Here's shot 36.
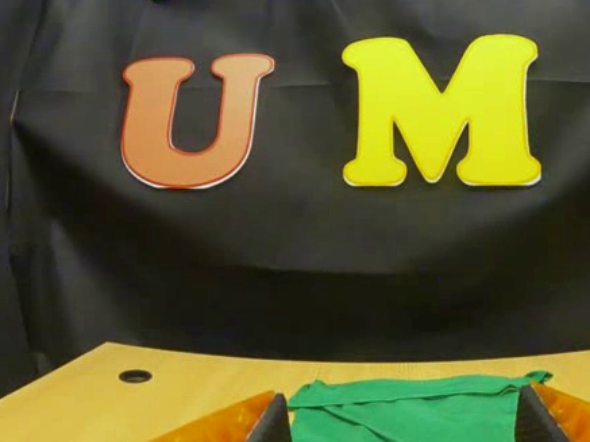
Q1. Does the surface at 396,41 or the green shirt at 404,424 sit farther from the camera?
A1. surface at 396,41

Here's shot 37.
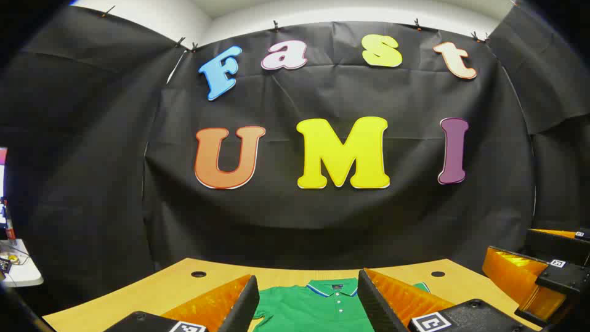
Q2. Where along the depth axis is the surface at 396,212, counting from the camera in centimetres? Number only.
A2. 61.0

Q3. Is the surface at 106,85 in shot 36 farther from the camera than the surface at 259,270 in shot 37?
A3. Yes

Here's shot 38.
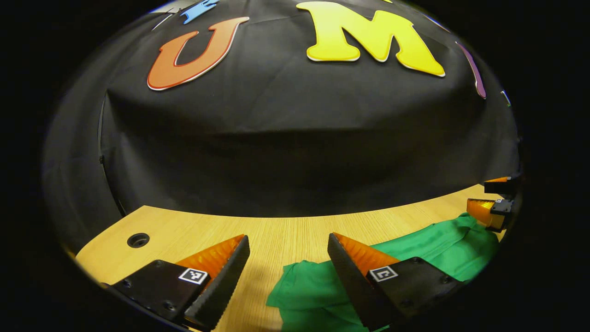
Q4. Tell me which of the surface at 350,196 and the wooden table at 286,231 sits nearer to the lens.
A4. wooden table at 286,231

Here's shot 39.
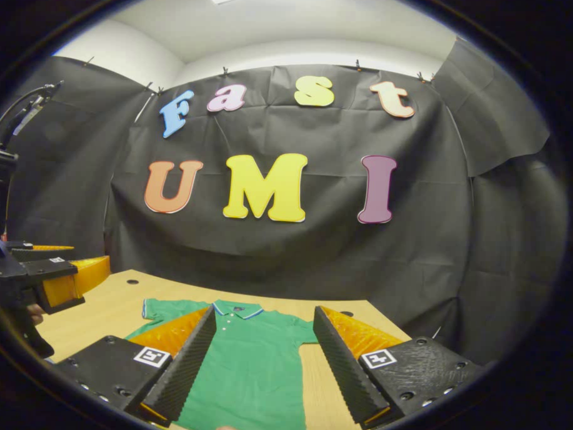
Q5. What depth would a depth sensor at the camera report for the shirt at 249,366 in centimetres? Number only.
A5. 31.0

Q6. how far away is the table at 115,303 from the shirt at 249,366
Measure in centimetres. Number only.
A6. 49.4

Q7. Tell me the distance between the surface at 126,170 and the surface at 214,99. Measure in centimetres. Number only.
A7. 67.8

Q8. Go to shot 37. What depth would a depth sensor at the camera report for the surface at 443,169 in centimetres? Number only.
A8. 55.9

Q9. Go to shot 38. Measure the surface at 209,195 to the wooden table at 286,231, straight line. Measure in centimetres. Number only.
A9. 18.5

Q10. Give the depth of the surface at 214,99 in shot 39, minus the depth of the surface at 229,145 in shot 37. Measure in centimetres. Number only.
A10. 13.9

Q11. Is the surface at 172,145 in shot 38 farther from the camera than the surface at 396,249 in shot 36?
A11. No

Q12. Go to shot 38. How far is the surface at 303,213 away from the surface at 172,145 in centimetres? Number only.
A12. 31.8

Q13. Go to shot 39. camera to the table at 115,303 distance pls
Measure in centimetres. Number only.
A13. 40.4

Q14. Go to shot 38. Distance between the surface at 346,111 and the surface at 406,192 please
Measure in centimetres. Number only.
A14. 21.3

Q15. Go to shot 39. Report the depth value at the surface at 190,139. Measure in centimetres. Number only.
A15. 86.9

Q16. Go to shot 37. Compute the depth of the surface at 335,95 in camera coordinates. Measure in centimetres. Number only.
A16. 68.8

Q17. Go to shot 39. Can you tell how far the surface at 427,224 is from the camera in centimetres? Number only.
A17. 68.1

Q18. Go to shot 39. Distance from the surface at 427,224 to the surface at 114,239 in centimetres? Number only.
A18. 155.0

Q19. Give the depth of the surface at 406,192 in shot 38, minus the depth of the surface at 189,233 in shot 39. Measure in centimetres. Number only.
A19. -57.2

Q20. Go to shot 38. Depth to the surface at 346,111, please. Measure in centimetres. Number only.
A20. 18.8

